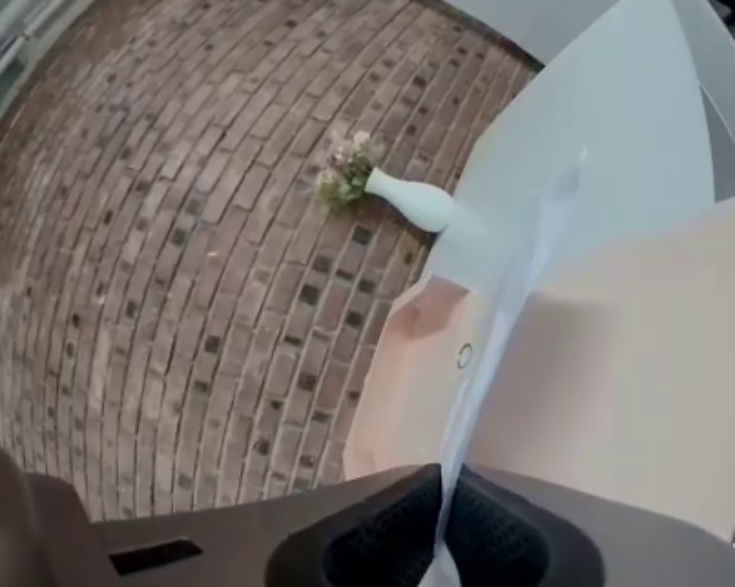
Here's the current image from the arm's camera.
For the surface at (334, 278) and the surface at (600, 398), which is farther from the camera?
Farther: the surface at (334, 278)
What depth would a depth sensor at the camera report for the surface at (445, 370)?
Depth: 34.2 centimetres.
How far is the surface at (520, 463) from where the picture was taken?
14.9 centimetres.
